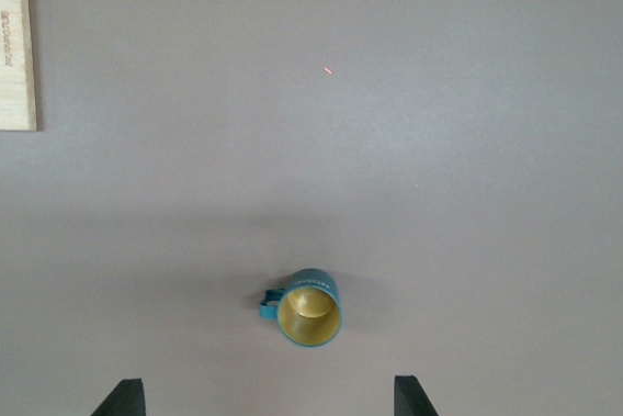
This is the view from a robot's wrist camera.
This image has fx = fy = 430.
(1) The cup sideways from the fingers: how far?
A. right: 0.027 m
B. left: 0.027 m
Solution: A. right: 0.027 m
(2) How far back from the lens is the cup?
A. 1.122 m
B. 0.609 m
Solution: B. 0.609 m
